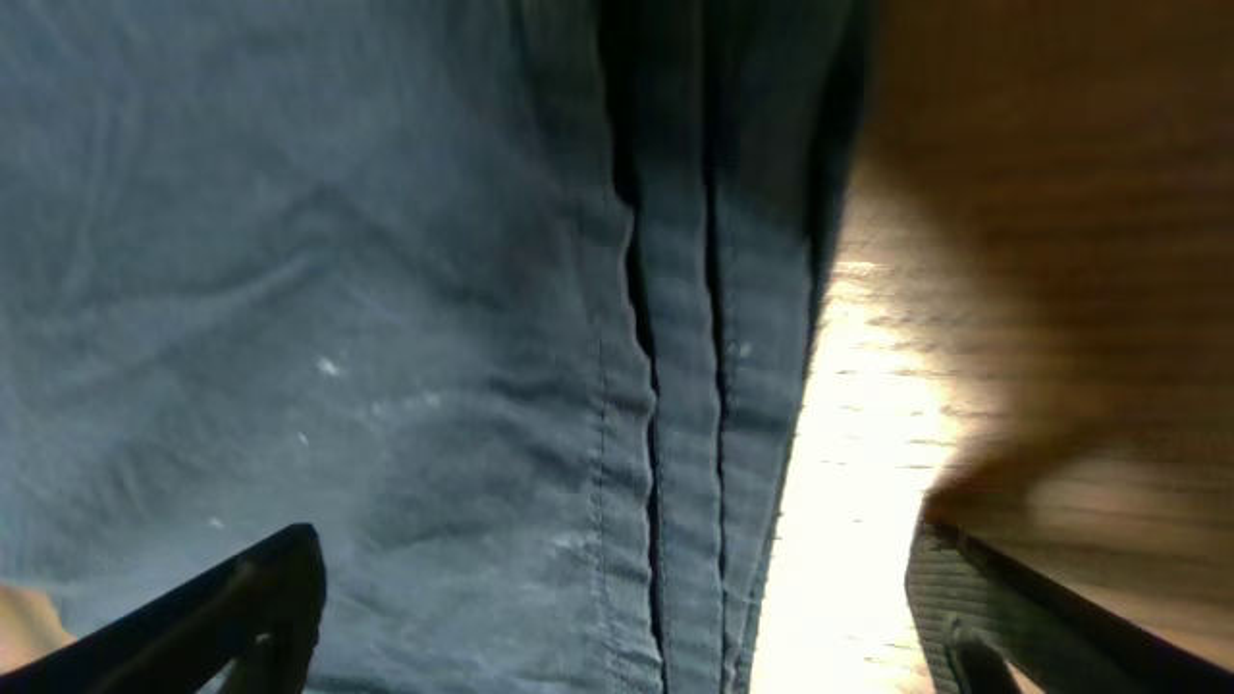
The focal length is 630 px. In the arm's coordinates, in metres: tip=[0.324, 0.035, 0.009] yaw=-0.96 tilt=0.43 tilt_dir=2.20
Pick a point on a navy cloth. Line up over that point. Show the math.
Navy cloth: at (417, 234)
Going straight down, the gripper lands at: (660, 493)
Offset right in the picture: about -0.048 m
Offset up in the picture: about 0.042 m
Picture right, in the arm's axes = (cos(yaw), sin(yaw)) = (cos(-0.96), sin(-0.96)) = (0.574, -0.819)
Picture up, in the arm's axes = (-sin(yaw), cos(yaw)) = (0.819, 0.574)
Move = offset right * picture right + offset up * picture up = -0.048 * (0.574, -0.819) + 0.042 * (0.819, 0.574) = (0.007, 0.063) m
New position = tip + move = (0.324, 0.035) + (0.007, 0.063) = (0.331, 0.098) m
Length of the move = sqrt(0.007^2 + 0.063^2) = 0.063 m
Already lined up (within 0.02 m)? 0.063 >= 0.02, so no
